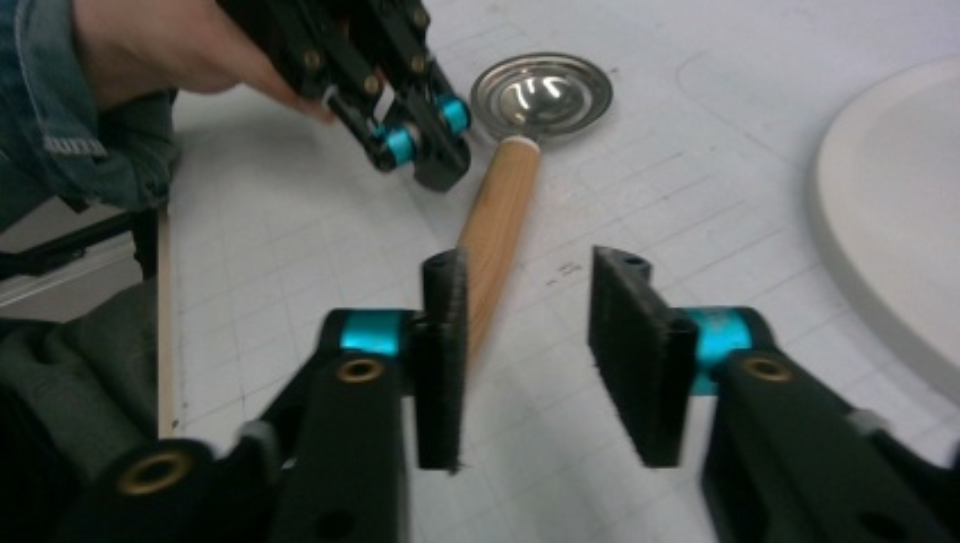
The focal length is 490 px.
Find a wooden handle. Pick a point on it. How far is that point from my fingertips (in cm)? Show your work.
Where the fingertips would meet: at (519, 299), depth ≈ 11.2 cm
Wooden handle: at (494, 220), depth ≈ 19.8 cm
Ahead = object depth - fingertip depth = 19.8 - 11.2 = 8.6 cm
Right of the fingertips ≈ -0.3 cm
Down from the fingertips ≈ -2.6 cm
Total distance = sqrt(ahead^2 + right^2 + down^2) = sqrt(8.6^2 + (-0.3)^2 + (-2.6)^2) = 9.0 cm
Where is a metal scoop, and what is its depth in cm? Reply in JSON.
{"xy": [542, 96], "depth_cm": 25.8}
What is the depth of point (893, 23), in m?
0.26
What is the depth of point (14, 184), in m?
0.24
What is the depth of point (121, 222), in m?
1.31
